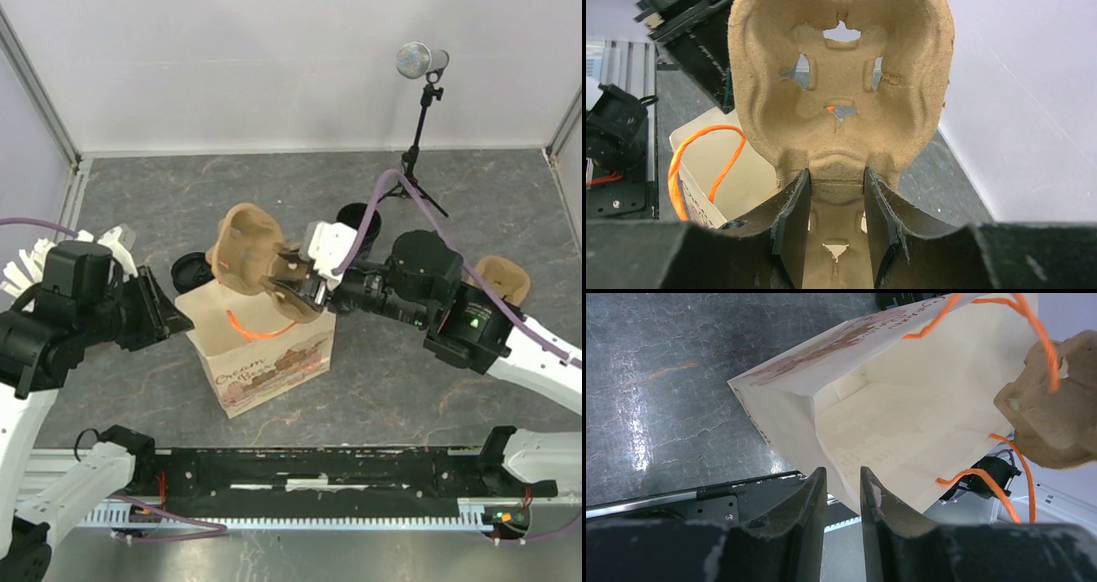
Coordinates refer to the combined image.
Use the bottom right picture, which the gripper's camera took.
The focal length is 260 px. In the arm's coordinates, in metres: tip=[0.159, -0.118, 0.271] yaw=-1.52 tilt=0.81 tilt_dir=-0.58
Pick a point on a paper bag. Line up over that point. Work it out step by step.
Paper bag: pixel (887, 425)
Spot straight below the gripper: (746, 412)
Offset right in the image ≈ 0.131 m
Offset up in the image ≈ -0.010 m
Image right, in the arm's axes = (cos(yaw), sin(yaw)) = (cos(-1.52), sin(-1.52)) = (0.051, -0.999)
Image up, in the arm's axes = (-sin(yaw), cos(yaw)) = (0.999, 0.051)
Move = offset right * image right + offset up * image up = 0.131 * (0.051, -0.999) + (-0.010) * (0.999, 0.051) = (-0.003, -0.131) m
New position = tip + move = (0.159, -0.118) + (-0.003, -0.131) = (0.156, -0.249) m
Distance to move = sqrt((-0.003)^2 + (-0.131)^2) = 0.131 m
Lined up to begin with (within 0.02 m)? 0.131 >= 0.02, so no
